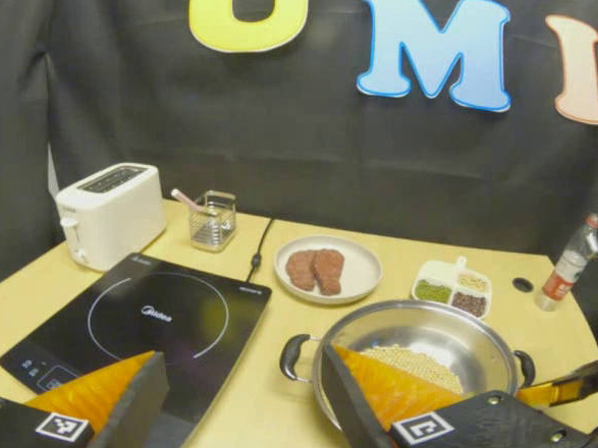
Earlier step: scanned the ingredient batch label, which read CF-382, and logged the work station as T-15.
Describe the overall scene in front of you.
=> You are facing a light wood-toned table set up with cooking items, including an induction cooktop, a two-handled metal pan and a plate of brown meat-like pieces. A small divided dish and a bottle sit toward the right, and a dark curtain with big letters hangs behind the table. Your gripper fingers are visible along the bottom.
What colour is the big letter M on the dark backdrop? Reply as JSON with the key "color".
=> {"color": "blue"}
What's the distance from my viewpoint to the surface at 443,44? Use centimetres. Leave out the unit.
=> 59.1
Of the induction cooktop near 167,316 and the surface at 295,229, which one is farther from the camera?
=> surface at 295,229
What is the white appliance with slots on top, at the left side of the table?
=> A toaster
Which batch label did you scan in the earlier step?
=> The batch label scanned was CF-382.
